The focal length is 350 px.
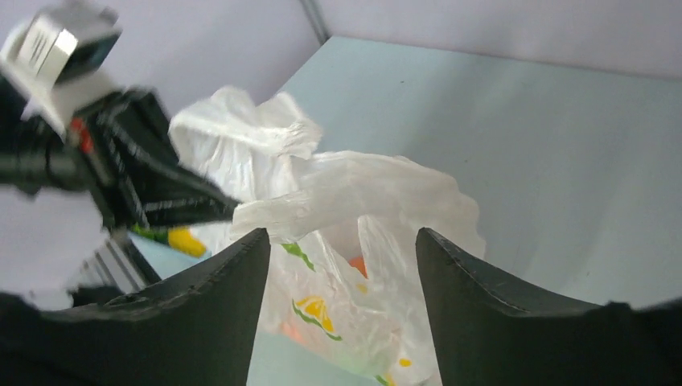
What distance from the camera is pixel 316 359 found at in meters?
0.454

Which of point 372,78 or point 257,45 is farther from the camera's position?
point 257,45

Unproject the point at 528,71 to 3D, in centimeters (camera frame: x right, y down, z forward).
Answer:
(32.9, -21.9, 61.0)

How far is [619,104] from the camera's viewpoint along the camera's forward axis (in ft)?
1.673

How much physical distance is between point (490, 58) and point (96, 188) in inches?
26.47

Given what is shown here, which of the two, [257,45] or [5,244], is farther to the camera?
[257,45]

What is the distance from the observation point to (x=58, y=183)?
25.2 centimetres

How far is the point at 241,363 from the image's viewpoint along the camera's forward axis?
107 millimetres

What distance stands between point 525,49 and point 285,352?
64.2 cm

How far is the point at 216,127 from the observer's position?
0.666 feet

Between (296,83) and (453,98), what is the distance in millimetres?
402

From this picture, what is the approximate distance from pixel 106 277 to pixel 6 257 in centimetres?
17.2

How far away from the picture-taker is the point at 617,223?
1.374 ft

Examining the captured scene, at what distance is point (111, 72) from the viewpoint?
649 mm

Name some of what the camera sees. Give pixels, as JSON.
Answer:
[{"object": "bag", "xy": [355, 194]}]

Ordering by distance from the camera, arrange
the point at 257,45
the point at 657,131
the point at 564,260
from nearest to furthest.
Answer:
the point at 564,260, the point at 657,131, the point at 257,45

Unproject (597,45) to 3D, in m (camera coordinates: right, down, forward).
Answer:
(0.397, -0.233, 0.535)

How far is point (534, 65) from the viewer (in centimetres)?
61.3
